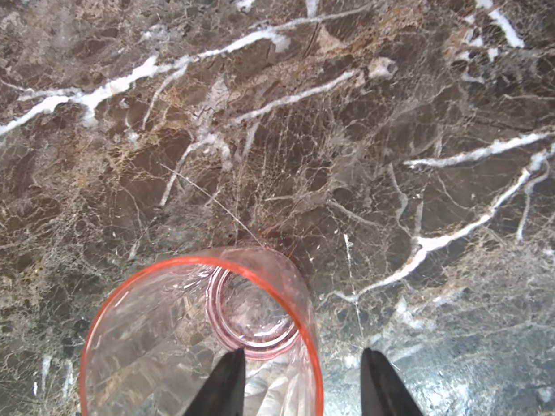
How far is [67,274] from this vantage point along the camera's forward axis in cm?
21.6

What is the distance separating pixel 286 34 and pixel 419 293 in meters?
0.169

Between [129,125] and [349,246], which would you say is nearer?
[349,246]

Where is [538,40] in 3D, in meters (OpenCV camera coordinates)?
(0.151, -0.091, 0.160)

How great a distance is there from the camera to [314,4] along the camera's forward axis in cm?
18.1

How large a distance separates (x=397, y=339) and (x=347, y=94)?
0.467ft

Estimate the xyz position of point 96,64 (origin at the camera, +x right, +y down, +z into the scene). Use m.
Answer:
(-0.119, -0.089, 0.207)

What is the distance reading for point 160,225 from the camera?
20.4cm

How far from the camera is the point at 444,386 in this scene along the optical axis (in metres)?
0.177

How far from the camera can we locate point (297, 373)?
191 millimetres

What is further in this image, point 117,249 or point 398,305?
point 117,249

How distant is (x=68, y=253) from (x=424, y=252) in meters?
0.231

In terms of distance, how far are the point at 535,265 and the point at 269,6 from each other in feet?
0.707

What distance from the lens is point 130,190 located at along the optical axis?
0.676 feet

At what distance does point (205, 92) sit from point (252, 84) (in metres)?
0.031

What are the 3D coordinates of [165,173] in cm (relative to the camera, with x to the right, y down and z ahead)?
(-7.1, -2.1, 20.2)

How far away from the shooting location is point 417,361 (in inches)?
7.03

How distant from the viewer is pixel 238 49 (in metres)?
0.190

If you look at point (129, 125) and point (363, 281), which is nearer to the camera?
point (363, 281)

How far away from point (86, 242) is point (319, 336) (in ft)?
0.537

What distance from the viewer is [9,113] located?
0.219 meters
